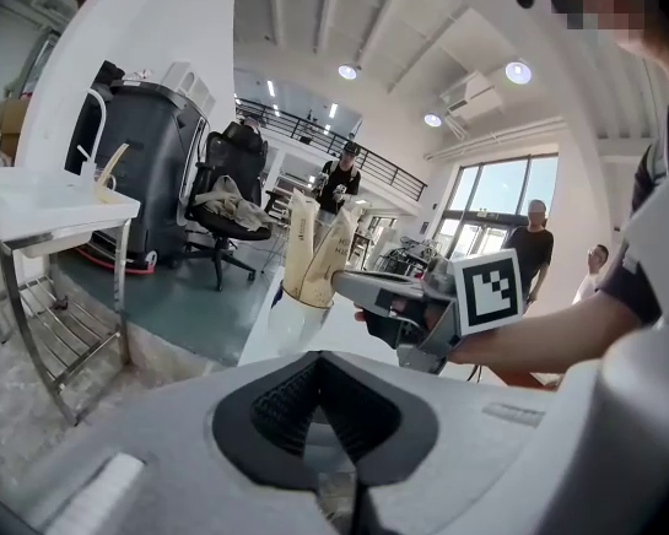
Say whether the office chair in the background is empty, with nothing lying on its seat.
No, there is cloth on it.
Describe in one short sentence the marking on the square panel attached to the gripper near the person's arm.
It has a black-and-white blocky fiducial marker printed on it.
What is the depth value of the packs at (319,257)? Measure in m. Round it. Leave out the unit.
0.2
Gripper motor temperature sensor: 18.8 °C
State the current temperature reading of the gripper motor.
18.8 °C
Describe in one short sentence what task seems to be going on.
Someone seems to be using hand-held grippers to handle long cream packets standing in a clear cup.
